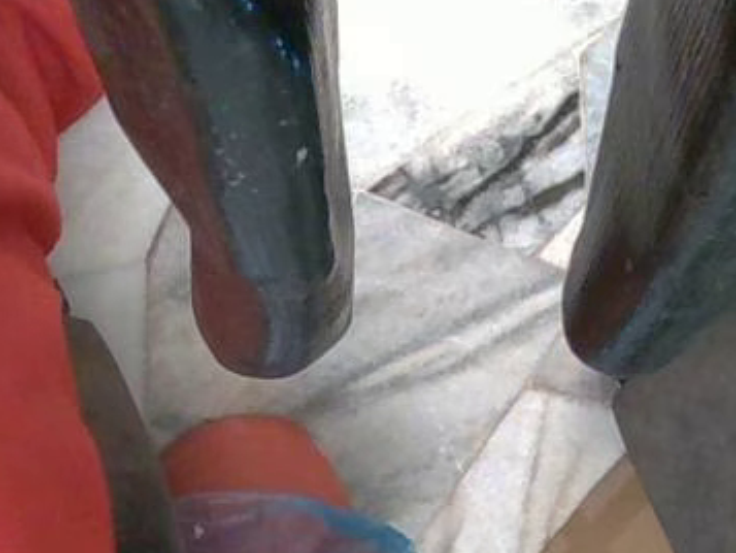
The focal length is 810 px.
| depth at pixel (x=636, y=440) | 30.4 in |
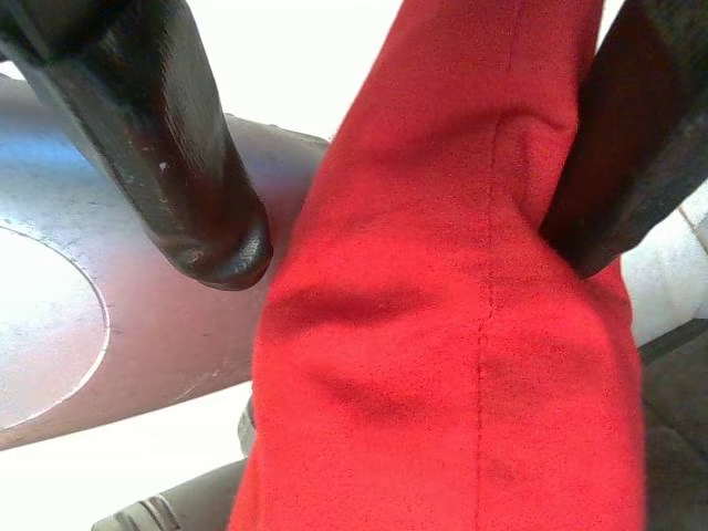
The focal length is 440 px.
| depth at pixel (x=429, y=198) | 3.0 in |
